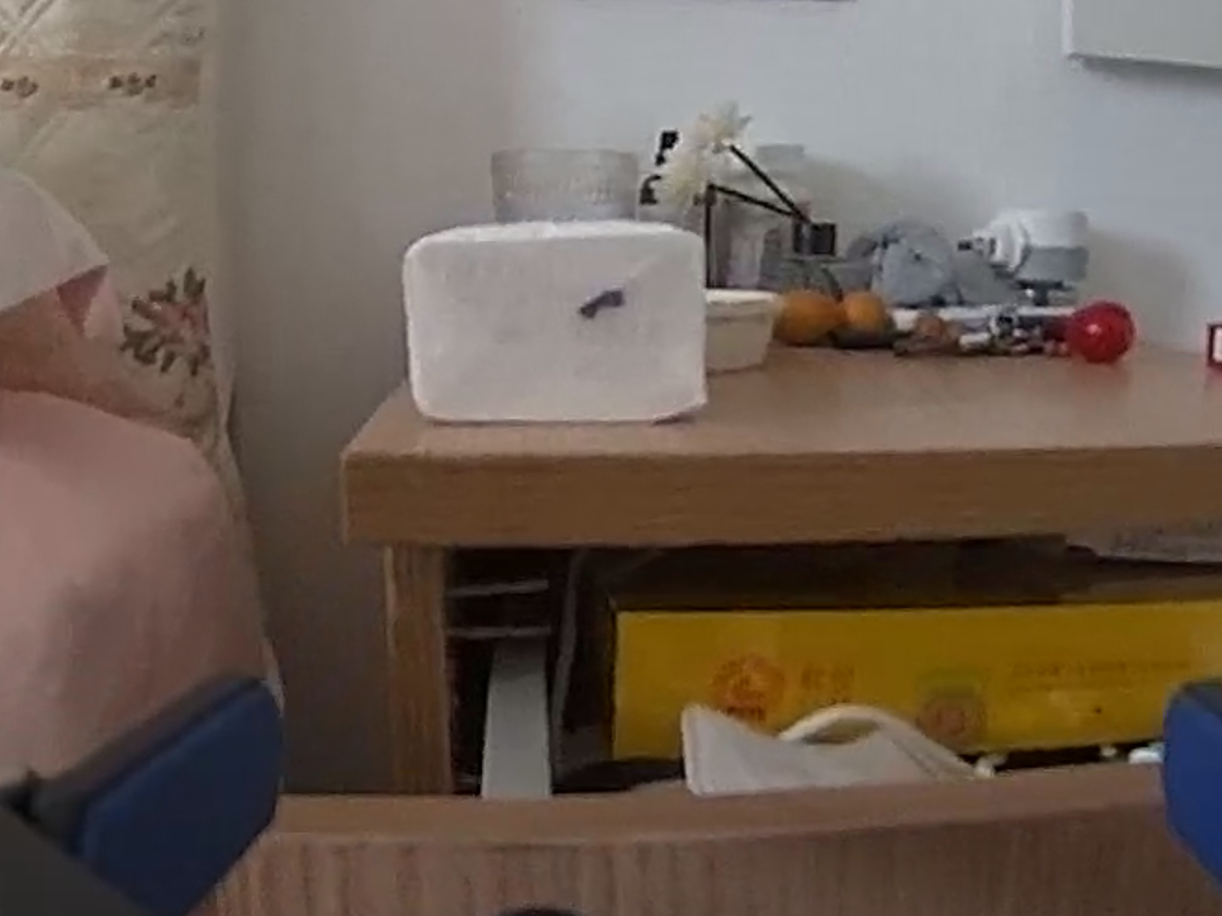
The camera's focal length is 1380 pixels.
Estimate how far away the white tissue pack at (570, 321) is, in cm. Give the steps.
Actual size ≈ 9.1 cm
Opposite edges: (405, 321), (707, 321)
Apparent size = 707 − 405 = 302 px
Distance from the camera = focal length × actual size / apparent size = 1380 × 9.1 / 302 = 41.6 cm
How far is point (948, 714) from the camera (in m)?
0.435
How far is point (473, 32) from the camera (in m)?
0.789
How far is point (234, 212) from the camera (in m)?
0.774
